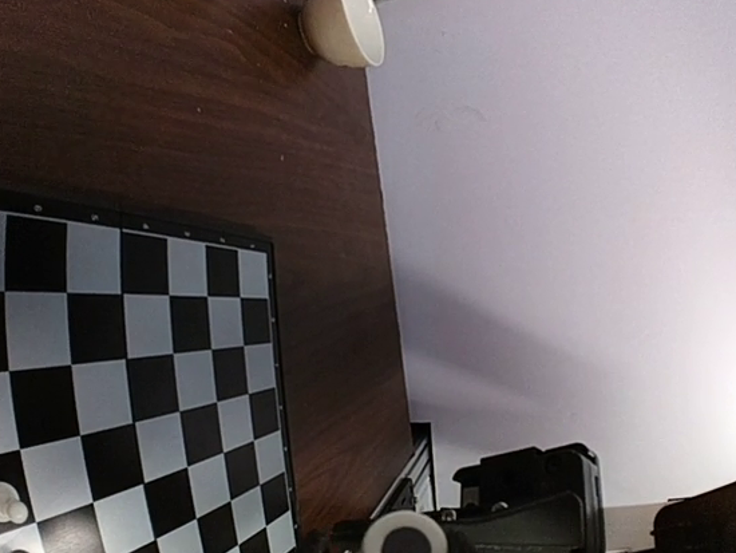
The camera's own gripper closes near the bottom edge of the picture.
**Question:** Determine the axial distance between the fingertips and the board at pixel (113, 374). Measure in inches. No need to be exact.
**Answer:** 4 inches

**Question:** What left-right shift would put the TCP in line with the board? Measure in inches. No need to be exact.
**Answer:** 5 inches to the left

